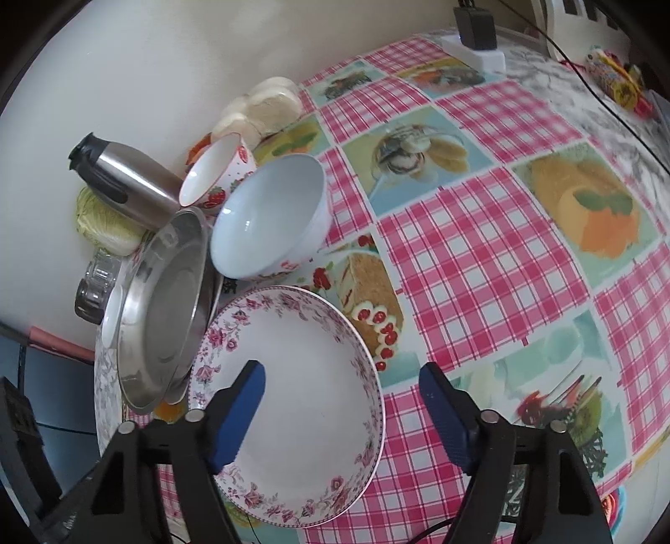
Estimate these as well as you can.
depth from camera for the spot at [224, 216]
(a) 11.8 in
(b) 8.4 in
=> (b)
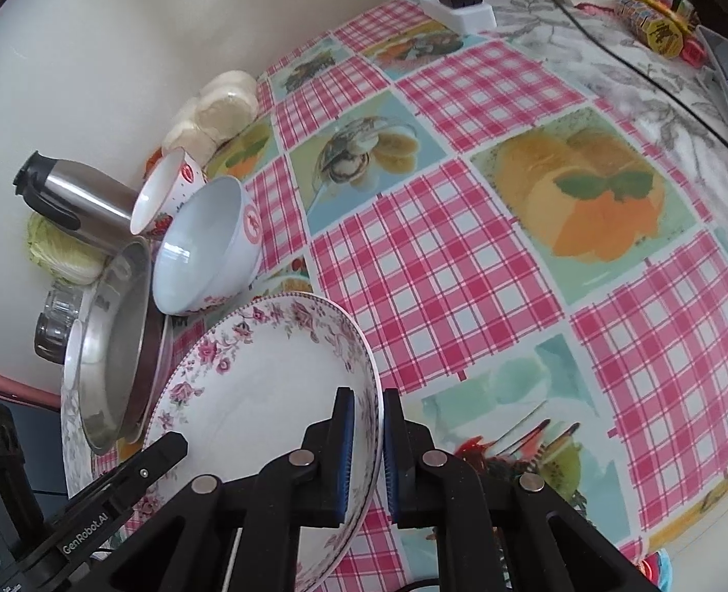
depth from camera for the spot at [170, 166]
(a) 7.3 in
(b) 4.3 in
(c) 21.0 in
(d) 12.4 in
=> (d)
